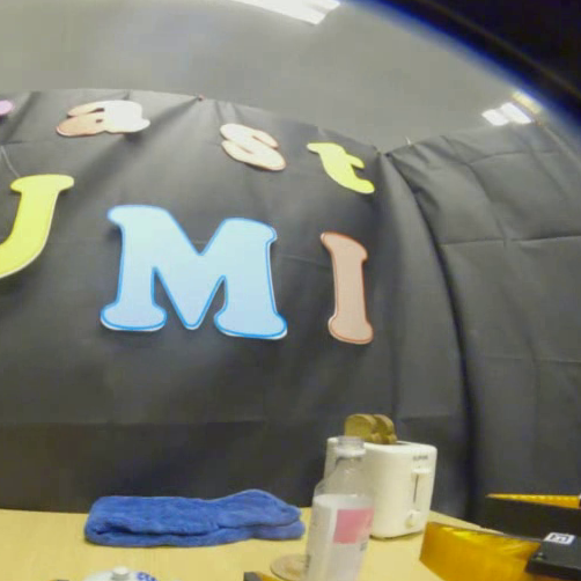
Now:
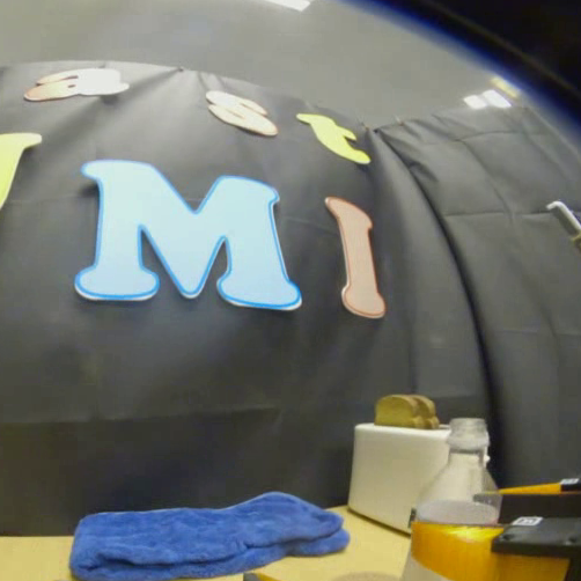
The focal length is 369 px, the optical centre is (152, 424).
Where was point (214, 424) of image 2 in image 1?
[206, 431]
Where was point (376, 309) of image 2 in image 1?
[363, 336]
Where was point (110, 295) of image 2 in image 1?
[128, 327]
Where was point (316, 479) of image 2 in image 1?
[294, 481]
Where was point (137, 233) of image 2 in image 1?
[151, 274]
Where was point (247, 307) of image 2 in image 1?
[239, 337]
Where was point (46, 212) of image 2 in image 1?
[79, 251]
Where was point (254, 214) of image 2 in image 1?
[252, 254]
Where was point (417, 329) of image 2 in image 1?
[403, 353]
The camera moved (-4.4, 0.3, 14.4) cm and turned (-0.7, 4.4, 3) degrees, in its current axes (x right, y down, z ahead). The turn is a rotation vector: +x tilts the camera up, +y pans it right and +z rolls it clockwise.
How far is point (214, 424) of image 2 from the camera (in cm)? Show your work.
Match in image 1: (206, 431)
Lens distortion: small
With the camera's turn undone = (206, 431) rotated by (0.7, -4.4, -3) degrees = (178, 424)
Parallax in x = 178 - 214 = -36 px
Pixels from centre = 178 - 152 = 26 px
Depth = (focal length × move right - pixels from centre × move ahead) / parallax = (369 × (-4.4) - 26 × 14.4) / (-36) = (-1623.6 - 374.4) / (-36) = -1998 / (-36) = 55.5 cm
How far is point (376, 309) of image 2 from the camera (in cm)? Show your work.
Match in image 1: (363, 336)
Lens distortion: too large to triangulate
Depth ≈ 60.5 cm
